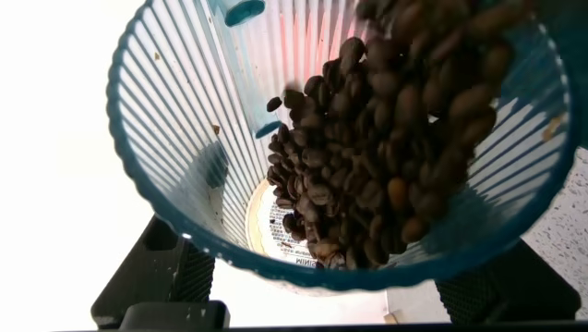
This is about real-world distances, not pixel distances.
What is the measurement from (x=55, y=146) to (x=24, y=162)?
0.042m

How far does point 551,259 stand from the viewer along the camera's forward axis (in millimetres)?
236

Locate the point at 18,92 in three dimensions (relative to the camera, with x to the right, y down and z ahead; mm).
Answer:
(-330, -88, 347)

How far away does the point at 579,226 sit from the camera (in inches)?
7.81

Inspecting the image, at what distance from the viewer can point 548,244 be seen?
9.11 inches

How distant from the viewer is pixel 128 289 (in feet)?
0.231

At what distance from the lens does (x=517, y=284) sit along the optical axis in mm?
72

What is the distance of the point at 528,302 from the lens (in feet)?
0.223

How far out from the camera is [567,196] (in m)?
0.197

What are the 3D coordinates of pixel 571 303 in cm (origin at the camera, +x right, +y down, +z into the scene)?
(6.2, 3.1, 6.7)

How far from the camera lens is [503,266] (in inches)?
2.97

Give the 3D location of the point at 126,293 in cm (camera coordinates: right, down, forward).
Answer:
(-4.0, 3.0, 7.0)

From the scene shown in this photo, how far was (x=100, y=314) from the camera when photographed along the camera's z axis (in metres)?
0.066
